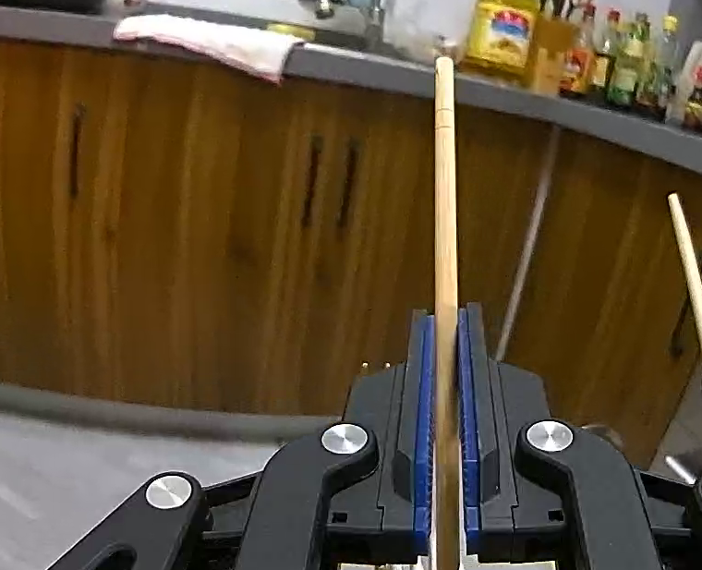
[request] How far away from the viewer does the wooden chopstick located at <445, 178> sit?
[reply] 15.9 centimeters
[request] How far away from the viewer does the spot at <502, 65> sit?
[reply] 126.3 centimeters
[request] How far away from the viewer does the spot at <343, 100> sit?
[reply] 88.5 centimeters
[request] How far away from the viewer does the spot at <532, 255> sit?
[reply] 104.9 centimeters
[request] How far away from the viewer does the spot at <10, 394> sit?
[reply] 101.6 centimeters
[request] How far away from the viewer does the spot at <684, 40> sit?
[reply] 116.0 centimeters
